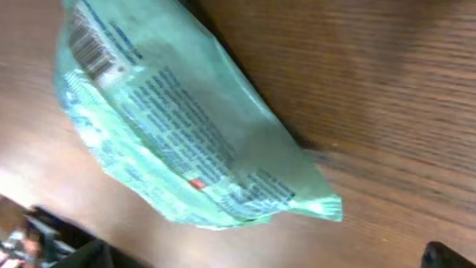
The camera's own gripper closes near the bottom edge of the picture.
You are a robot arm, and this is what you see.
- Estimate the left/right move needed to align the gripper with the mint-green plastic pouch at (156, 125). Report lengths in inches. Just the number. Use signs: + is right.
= -1.2
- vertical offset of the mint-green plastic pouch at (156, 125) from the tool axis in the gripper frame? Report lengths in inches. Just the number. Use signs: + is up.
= 1.0
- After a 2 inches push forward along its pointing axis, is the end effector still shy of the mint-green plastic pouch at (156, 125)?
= No
